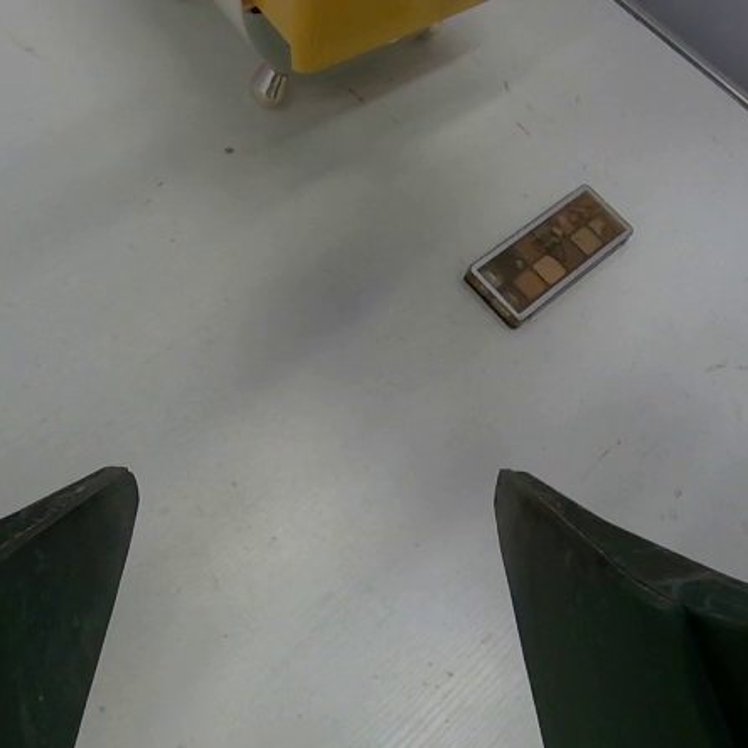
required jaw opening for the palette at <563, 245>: 2.0 inches
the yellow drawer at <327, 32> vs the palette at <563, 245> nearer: the yellow drawer
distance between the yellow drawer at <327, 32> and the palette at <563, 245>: 8.5 inches
